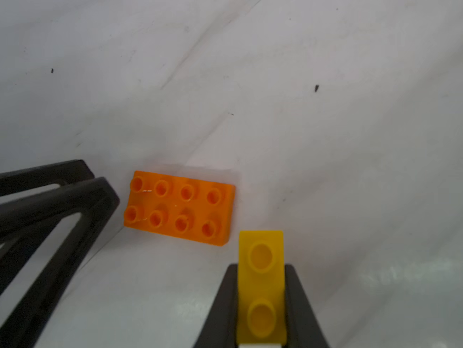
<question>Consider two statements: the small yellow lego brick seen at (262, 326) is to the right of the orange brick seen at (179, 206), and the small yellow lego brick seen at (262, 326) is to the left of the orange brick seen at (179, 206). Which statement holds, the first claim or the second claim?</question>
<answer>the first claim</answer>
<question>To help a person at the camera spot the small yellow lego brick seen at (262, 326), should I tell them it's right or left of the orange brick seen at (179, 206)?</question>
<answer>right</answer>
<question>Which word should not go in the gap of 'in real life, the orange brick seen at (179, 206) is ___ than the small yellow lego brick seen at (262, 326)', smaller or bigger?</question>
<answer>smaller</answer>
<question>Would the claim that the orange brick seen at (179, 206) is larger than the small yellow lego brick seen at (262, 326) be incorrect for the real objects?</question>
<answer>no</answer>
